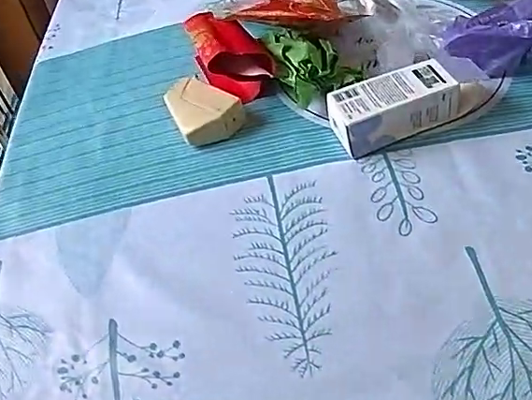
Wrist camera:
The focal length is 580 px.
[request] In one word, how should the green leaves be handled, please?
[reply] Gently
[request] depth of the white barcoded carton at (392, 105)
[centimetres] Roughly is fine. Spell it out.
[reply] thirty-nine centimetres
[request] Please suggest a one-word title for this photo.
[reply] Tabletop
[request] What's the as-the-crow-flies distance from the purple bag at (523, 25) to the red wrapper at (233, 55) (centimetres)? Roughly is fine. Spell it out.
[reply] twenty-three centimetres
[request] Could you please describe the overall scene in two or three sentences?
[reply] A table is covered with a white and teal cloth printed with plant and tree designs. Near the far side there is a group of items, including a white carton, a pale yellowish block, green leaves, and red, clear and purple wrappings. The nearer part of the table is empty.
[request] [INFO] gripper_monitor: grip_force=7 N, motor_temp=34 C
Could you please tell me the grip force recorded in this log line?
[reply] 7 N
